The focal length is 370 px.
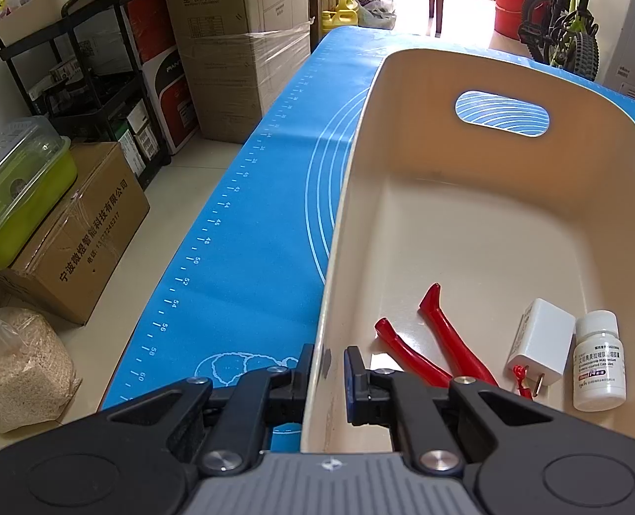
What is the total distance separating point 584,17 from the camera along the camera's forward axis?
636mm

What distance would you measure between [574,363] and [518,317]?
53 mm

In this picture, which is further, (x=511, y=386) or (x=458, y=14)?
(x=458, y=14)

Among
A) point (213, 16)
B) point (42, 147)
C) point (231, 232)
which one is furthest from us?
point (213, 16)

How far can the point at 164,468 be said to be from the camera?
0.052m

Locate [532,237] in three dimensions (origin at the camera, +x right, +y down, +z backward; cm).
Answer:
(17.5, -1.7, -26.5)

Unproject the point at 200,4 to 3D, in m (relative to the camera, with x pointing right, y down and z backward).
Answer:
(-0.290, -0.616, -0.712)

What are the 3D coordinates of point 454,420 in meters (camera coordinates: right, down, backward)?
(0.034, 0.040, -0.081)

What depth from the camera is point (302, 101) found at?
1.293 feet

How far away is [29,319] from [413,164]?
0.786 meters

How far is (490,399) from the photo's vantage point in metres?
0.077

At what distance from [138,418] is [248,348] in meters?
0.159

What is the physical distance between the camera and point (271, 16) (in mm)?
805

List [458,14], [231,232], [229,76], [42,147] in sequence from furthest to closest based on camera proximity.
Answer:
[458,14] > [229,76] > [42,147] > [231,232]

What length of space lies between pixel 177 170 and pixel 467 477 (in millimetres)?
1111

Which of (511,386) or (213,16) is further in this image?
(213,16)

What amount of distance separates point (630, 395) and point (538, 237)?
0.150 meters

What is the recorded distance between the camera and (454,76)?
23.6 cm

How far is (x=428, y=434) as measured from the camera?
0.062 m

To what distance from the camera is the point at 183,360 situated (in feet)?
0.733

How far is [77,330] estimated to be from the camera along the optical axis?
73.0 cm

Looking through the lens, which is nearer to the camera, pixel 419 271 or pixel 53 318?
pixel 419 271

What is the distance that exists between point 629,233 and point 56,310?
973 mm
